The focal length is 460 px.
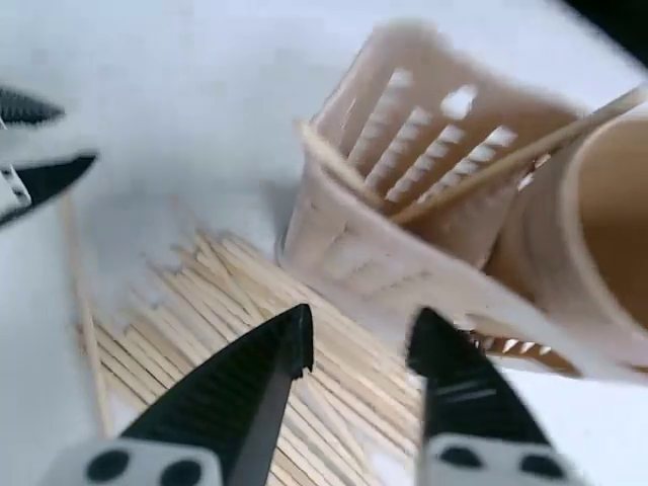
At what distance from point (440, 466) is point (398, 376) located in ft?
0.725

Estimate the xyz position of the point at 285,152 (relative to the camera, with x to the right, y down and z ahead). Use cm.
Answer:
(-3.3, -6.2, 31.1)

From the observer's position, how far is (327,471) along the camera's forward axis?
0.266 m

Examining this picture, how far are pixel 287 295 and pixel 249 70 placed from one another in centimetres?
16.1

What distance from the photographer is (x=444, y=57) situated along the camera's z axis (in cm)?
19.3

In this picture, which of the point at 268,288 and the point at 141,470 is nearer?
the point at 141,470

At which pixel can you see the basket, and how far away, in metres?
(405, 193), 0.295 metres

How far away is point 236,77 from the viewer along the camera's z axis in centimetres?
31.9

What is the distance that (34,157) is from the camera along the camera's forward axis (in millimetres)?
281

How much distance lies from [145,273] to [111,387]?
6.6 centimetres

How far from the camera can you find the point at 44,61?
29.8 centimetres

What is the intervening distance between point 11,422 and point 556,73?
44.1 centimetres

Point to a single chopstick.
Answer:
(506, 163)

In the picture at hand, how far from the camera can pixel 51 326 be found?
260 millimetres

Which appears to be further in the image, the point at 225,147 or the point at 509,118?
the point at 225,147

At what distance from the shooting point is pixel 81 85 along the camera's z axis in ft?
0.976

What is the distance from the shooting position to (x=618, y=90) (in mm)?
375

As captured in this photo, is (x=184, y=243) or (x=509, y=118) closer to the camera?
(x=509, y=118)

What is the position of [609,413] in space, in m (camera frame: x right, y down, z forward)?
(0.185, 0.114, 0.307)
